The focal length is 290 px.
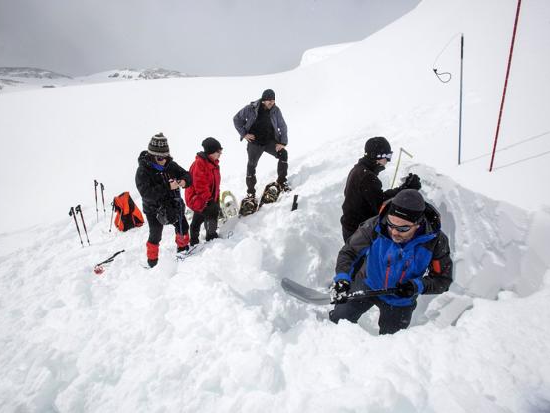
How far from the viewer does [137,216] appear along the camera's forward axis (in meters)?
6.54

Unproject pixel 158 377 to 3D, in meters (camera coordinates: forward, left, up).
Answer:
(2.56, 1.03, -1.51)

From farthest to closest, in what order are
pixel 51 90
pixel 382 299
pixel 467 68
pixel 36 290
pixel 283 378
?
pixel 51 90
pixel 467 68
pixel 36 290
pixel 382 299
pixel 283 378

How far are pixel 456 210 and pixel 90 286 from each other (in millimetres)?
5625

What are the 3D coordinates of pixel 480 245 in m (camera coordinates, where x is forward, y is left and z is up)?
(4.36, -2.99, -0.56)

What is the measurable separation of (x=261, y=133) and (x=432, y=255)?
12.8 ft

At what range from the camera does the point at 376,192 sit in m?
3.54

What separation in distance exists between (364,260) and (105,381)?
286cm

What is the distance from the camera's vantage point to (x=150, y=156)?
13.5 feet

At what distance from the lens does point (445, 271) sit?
2907 millimetres

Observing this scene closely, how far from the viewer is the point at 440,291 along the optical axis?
2.89 metres

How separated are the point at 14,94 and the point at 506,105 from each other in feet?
71.5

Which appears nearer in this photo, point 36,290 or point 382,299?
point 382,299

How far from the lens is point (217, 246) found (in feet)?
14.6

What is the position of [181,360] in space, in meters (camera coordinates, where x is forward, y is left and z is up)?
(2.68, 0.86, -1.42)

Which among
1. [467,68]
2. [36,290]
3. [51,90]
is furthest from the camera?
[51,90]

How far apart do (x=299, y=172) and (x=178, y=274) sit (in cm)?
410

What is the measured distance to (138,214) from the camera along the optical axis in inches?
259

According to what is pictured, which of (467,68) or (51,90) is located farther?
(51,90)

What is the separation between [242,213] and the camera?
5788 millimetres

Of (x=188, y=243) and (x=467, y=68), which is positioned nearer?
(x=188, y=243)

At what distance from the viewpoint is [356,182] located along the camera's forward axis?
11.9ft

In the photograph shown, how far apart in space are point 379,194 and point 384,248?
808 mm
